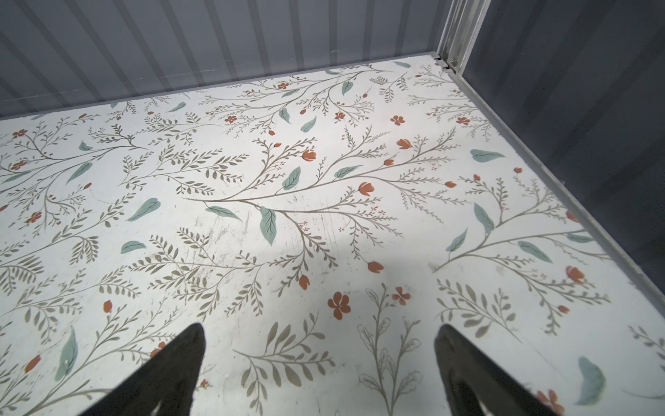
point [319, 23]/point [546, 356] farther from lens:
point [319, 23]
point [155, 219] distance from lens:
8.9 inches
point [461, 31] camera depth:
15.1 inches
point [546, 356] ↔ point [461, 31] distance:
17.1 inches
